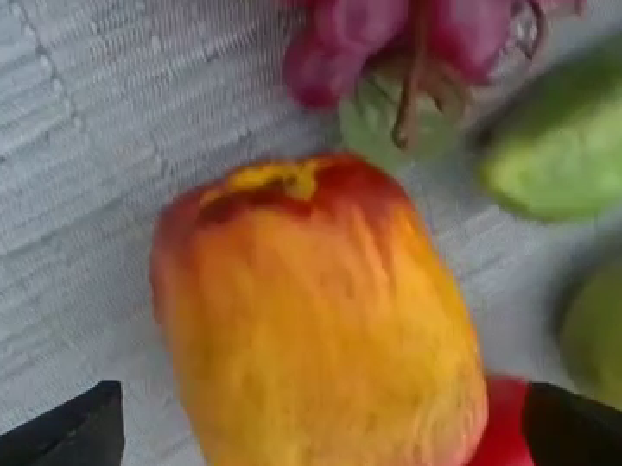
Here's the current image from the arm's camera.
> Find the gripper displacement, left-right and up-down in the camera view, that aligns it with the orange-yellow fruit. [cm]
left 0.4 cm and up 1.3 cm
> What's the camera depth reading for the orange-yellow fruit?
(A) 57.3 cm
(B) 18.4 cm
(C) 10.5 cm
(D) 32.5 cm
C
